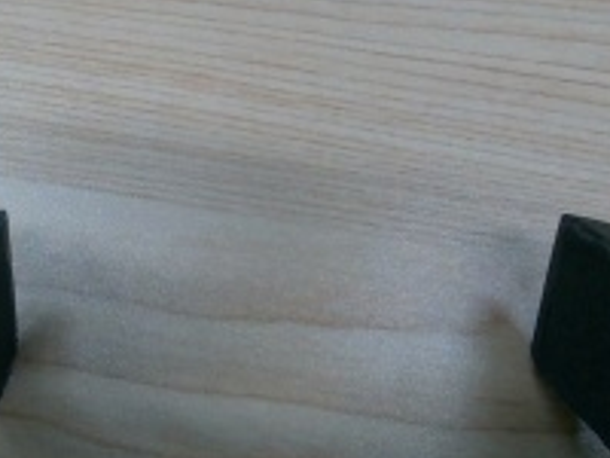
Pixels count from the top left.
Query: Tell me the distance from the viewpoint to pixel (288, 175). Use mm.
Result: The camera is 116 millimeters from pixel (288, 175).
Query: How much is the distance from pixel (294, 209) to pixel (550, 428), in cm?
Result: ~5.0 centimeters
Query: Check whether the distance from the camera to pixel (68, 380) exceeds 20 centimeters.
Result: no
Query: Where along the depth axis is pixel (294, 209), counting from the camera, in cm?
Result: The camera is 11.3 centimeters from pixel (294, 209).
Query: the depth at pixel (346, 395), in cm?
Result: Close to 10.0 centimeters.
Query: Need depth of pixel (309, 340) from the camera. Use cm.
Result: Maybe 10.3 centimeters.
